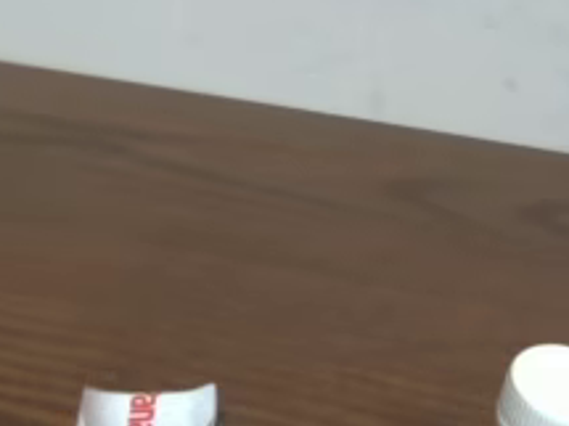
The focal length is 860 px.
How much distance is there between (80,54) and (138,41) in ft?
0.165

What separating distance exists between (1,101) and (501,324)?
0.388m

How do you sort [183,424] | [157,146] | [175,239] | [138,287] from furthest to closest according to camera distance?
1. [157,146]
2. [175,239]
3. [138,287]
4. [183,424]

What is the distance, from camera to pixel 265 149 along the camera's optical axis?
1.933 ft

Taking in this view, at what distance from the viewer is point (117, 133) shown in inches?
23.33

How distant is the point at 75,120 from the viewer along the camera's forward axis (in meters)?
0.604

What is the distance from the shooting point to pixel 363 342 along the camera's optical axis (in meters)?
0.406

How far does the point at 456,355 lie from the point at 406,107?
27.1 cm

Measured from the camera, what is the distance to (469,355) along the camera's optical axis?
0.401m

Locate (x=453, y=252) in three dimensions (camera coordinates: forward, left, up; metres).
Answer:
(0.486, -0.097, -0.023)

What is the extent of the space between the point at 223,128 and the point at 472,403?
0.304m

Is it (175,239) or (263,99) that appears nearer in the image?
(175,239)

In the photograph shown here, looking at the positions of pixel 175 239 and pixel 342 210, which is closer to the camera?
pixel 175 239

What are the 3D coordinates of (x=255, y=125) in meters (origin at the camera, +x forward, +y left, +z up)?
(0.620, 0.019, 0.061)

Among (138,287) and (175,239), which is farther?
(175,239)

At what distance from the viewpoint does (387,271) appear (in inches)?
18.24

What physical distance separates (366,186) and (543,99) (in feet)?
0.509

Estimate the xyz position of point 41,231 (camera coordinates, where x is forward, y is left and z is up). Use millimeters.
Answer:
(474, 131, -11)

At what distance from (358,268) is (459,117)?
207mm

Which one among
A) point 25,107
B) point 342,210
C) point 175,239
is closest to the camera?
point 175,239

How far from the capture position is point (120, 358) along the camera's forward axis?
1.258 ft

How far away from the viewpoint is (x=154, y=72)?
667 mm

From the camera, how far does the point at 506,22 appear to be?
58.6 cm
